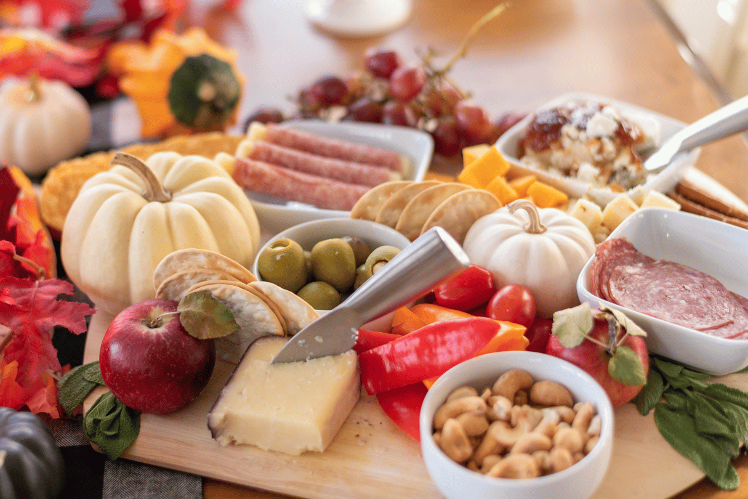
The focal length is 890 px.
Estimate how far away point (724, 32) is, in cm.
83.9
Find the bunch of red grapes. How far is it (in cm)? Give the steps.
Location: (398, 103)
Edge pixels: (254, 112), (519, 119)
Apparent size = sqrt((519 - 254)**2 + (119 - 112)**2) = 265 px
Physical size ~ 18.7 cm
Distance = focal length * physical size / apparent size = 890 * 18.7 / 265 = 62.8 cm
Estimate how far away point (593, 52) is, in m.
0.76
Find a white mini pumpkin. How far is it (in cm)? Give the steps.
Location: (151, 224)
Edge pixels: (61, 257), (242, 191)
Apparent size = sqrt((242 - 61)**2 + (257 - 191)**2) = 193 px
Physical size ~ 10.1 cm
Distance = focal length * physical size / apparent size = 890 * 10.1 / 193 = 46.6 cm
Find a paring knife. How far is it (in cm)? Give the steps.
Location: (378, 296)
Edge pixels: (271, 363), (456, 241)
Apparent size = sqrt((456 - 271)**2 + (363 - 241)**2) = 222 px
Physical size ~ 10.2 cm
Distance = focal length * physical size / apparent size = 890 * 10.2 / 222 = 40.9 cm
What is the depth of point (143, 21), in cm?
72.8
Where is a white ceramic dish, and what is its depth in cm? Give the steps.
Location: (581, 188)
Edge pixels: (496, 146), (698, 150)
Apparent size = sqrt((698 - 496)**2 + (150 - 146)**2) = 202 px
Physical size ~ 12.6 cm
Distance = focal length * physical size / apparent size = 890 * 12.6 / 202 = 55.5 cm
